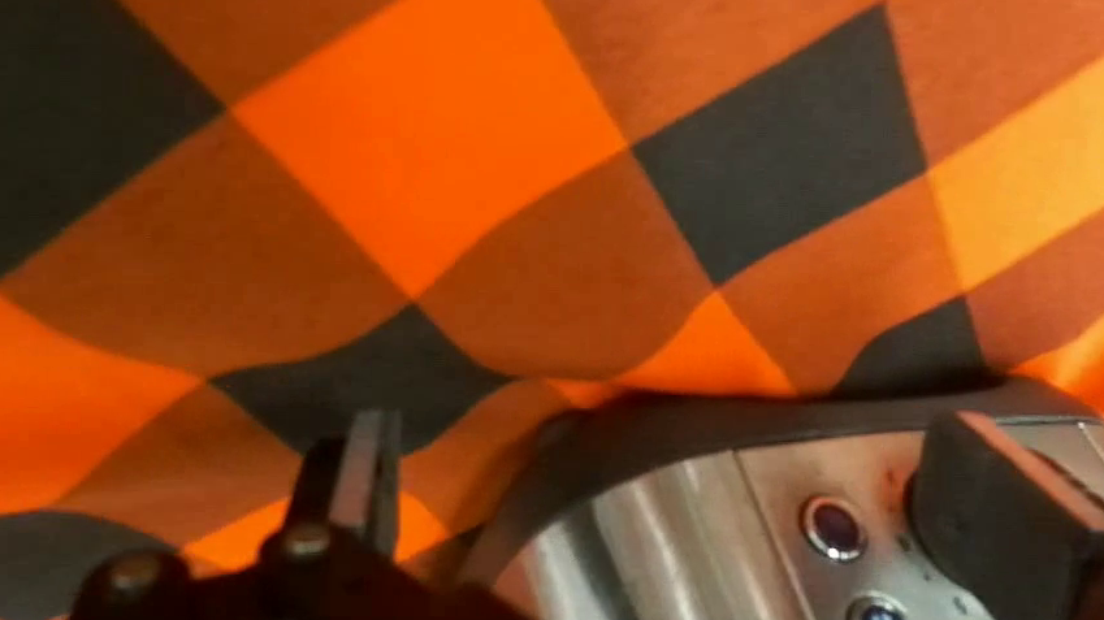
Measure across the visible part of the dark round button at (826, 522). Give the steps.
Actual span ≈ 1.1 cm
Opposite edges: (809, 501), (855, 557)
Span in pixels = √((855 - 809)² + (557 - 501)²) = 72 px
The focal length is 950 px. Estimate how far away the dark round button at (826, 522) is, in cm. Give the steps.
Depth = focal length · actual span / span in pixels = 950 · 1.1 / 72 = 14.5 cm
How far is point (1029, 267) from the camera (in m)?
0.171
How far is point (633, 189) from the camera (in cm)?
13.8
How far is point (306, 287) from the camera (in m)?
0.139
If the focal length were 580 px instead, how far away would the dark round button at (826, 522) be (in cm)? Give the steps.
Depth = focal length · actual span / span in pixels = 580 · 1.1 / 72 = 8.9 cm
